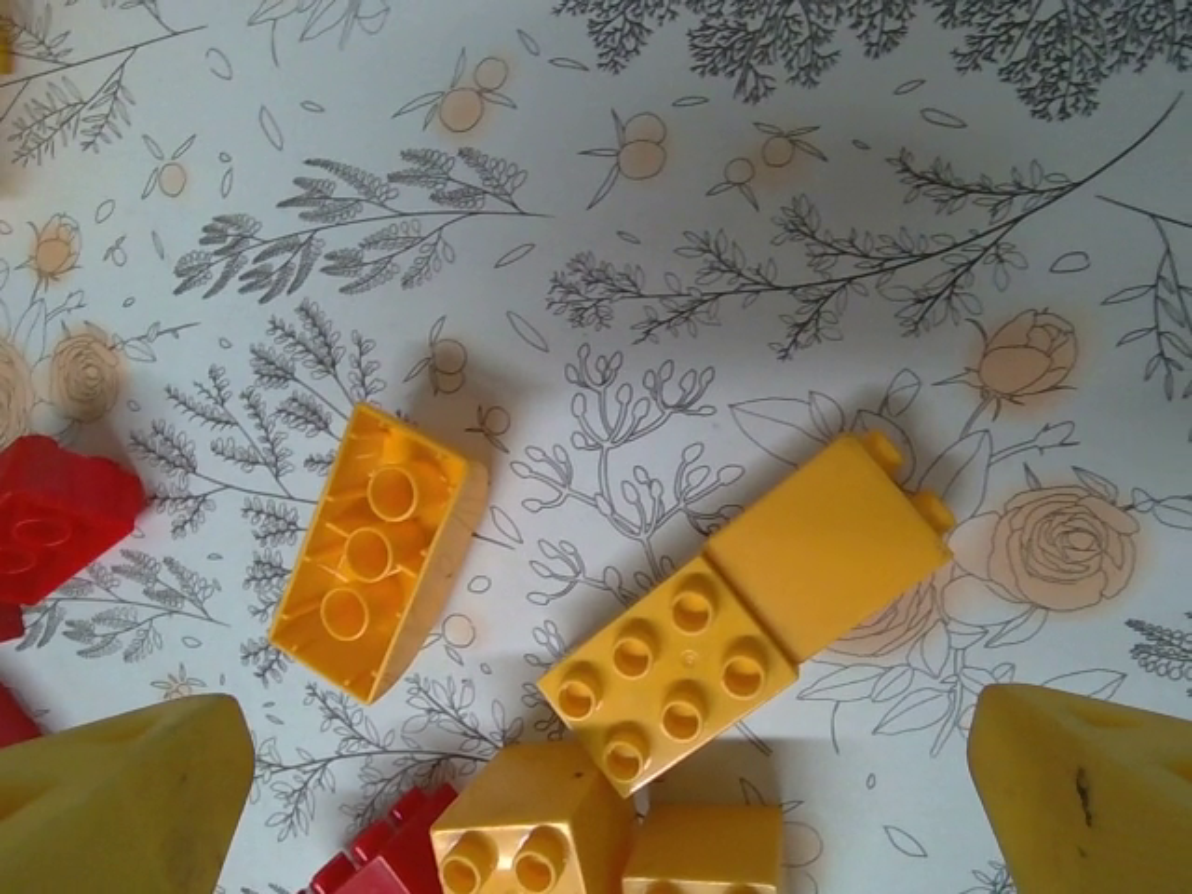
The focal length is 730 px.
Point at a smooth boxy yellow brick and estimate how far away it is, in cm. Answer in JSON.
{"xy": [541, 824], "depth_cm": 14.2}
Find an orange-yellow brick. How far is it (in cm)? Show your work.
Location: (399, 511)
Endpoints: (328, 680), (427, 439)
Size in the image = √((427 − 328)² + (680 − 439)²) = 261 px
Real size ≈ 6.2 cm
Distance from the camera = focal length × real size ÷ size in the image = 730 × 6.2 ÷ 261 = 17.3 cm
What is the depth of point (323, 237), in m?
0.19
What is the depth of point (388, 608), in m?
0.17
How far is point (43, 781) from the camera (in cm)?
7.0
